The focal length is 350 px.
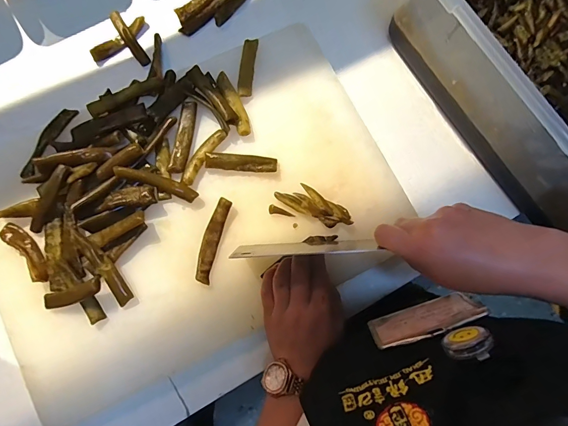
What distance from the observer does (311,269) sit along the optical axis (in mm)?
358

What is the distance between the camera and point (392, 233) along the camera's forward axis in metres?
0.31

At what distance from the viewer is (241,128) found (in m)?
0.42

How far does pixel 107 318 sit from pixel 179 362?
91mm

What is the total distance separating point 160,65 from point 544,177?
0.47m

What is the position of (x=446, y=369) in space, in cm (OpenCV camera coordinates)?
(10.8, 10.4, 23.2)

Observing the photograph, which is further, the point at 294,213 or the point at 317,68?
the point at 317,68

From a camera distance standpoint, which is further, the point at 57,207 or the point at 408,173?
the point at 408,173

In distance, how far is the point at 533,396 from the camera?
0.639 feet

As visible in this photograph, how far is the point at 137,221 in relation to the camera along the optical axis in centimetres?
37.6

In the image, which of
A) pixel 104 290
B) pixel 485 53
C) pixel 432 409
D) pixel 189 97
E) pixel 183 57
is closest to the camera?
pixel 432 409

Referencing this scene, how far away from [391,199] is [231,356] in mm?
262

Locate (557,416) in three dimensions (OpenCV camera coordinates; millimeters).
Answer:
(142, 106, 182)

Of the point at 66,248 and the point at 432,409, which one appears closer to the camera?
the point at 432,409

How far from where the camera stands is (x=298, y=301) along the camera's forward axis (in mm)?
347

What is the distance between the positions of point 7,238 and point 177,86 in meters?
0.26

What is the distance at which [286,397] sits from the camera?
33.5 cm

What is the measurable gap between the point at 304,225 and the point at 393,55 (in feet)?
0.90

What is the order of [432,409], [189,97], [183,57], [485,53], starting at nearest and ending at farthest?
1. [432,409]
2. [485,53]
3. [189,97]
4. [183,57]

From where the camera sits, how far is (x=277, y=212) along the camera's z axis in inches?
16.06

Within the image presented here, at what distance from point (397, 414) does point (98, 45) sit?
1.729 feet

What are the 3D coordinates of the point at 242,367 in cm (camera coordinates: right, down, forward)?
(-4.7, 17.4, 39.1)

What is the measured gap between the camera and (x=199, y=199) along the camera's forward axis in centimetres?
40.5
